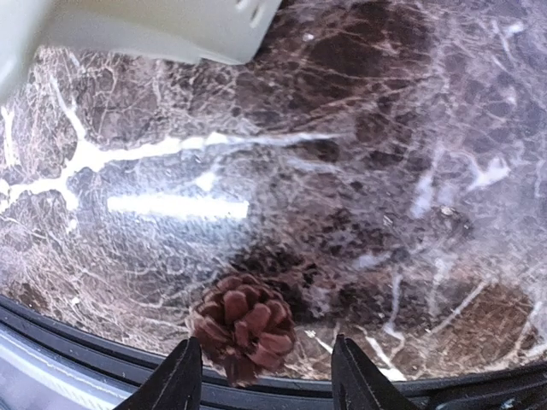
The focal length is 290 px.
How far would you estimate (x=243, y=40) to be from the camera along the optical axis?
0.081m

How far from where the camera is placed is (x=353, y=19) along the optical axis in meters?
0.077

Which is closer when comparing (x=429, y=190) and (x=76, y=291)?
(x=429, y=190)

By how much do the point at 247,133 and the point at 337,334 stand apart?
0.091 meters

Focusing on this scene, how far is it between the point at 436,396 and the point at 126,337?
0.605 ft

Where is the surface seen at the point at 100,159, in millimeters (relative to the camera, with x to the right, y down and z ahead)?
(-69, -19, 109)

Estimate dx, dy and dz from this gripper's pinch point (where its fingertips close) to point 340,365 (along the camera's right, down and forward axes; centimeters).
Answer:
(2.5, 0.3, -0.6)

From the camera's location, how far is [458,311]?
0.104 meters

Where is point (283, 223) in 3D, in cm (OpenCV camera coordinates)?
(0.6, 0.6, 10.4)

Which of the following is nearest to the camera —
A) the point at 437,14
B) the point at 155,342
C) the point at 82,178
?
the point at 437,14

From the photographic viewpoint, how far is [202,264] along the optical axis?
0.117 metres

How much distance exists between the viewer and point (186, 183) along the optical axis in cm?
10.5

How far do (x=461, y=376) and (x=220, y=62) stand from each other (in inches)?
7.44

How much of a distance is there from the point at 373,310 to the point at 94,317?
6.01 inches

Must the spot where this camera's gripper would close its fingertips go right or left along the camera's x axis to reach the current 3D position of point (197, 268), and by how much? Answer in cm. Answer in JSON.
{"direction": "left", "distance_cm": 2.9}

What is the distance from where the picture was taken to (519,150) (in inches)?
3.10

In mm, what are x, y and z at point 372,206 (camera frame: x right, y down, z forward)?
(37, 0, 96)

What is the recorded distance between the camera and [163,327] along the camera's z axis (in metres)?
0.135

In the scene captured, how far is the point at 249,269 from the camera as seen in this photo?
0.372 feet

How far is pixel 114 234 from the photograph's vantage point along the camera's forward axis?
12.0cm

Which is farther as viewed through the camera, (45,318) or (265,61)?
(45,318)

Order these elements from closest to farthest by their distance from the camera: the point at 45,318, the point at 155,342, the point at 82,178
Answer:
1. the point at 82,178
2. the point at 155,342
3. the point at 45,318

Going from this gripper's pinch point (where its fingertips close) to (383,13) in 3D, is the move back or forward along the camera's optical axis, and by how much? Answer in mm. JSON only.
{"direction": "back", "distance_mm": 19}

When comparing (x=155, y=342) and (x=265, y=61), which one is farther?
(x=155, y=342)

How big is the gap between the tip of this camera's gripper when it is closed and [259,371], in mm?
8

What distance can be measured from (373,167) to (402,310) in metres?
0.062

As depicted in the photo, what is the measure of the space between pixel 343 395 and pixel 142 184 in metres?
0.108
